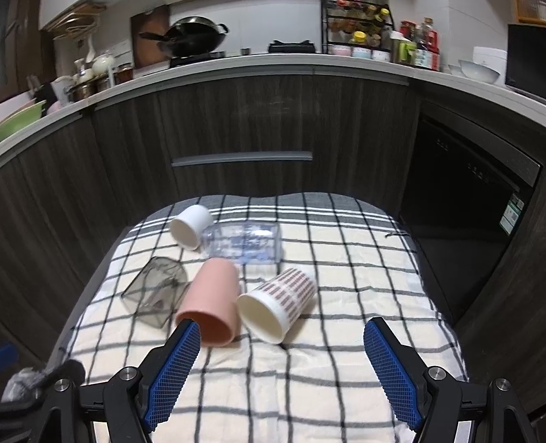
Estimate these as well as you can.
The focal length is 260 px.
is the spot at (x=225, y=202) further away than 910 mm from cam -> No.
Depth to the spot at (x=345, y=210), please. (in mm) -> 531
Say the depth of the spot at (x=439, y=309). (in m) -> 0.659
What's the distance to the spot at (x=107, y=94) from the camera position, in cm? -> 81.2
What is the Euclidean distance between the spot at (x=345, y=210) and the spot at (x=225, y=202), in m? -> 0.270
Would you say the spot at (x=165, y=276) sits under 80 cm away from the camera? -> Yes.
